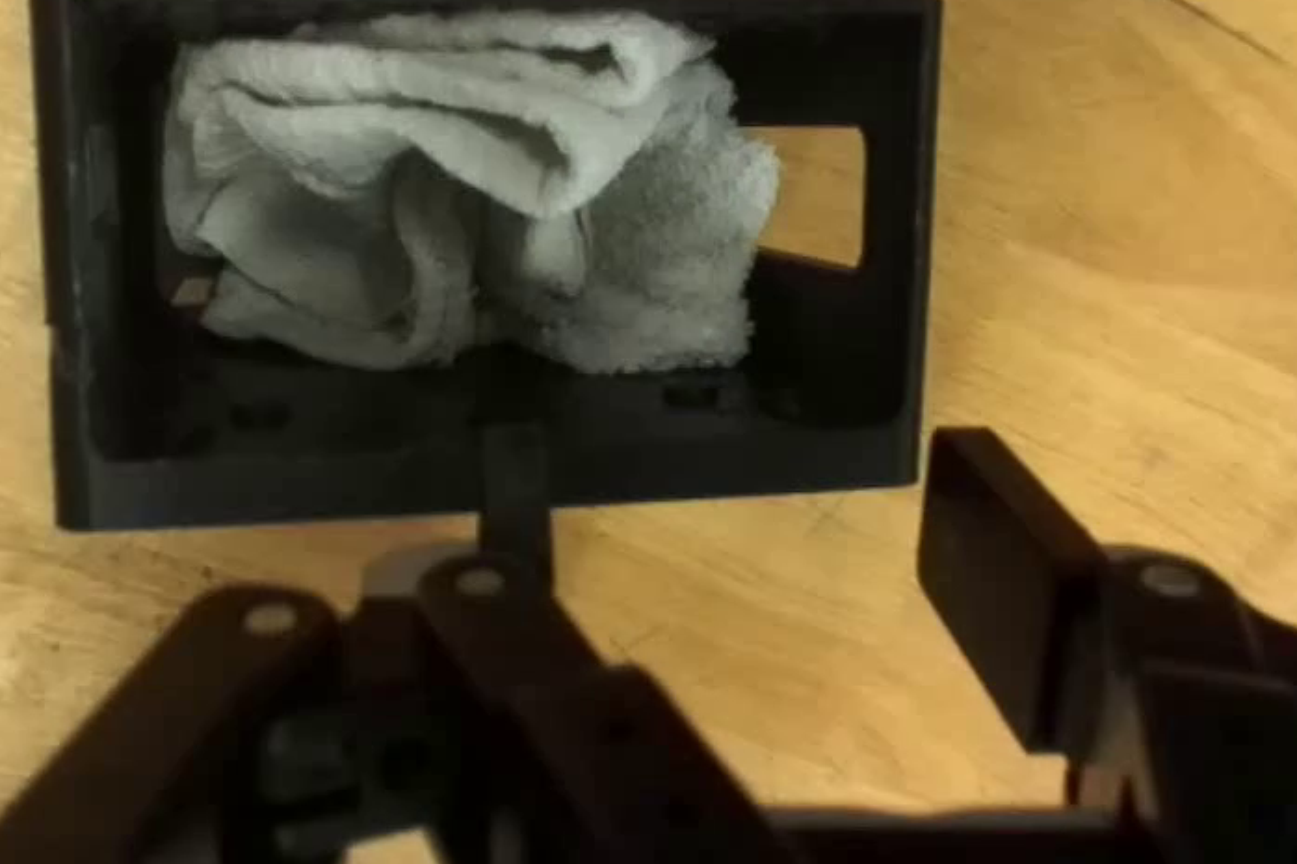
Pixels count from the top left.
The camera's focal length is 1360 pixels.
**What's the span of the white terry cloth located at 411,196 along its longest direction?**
From one end to the other, the white terry cloth located at 411,196 is roughly 112 millimeters.

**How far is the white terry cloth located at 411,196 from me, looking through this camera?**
The z-distance from the camera to the white terry cloth located at 411,196 is 249 millimeters.

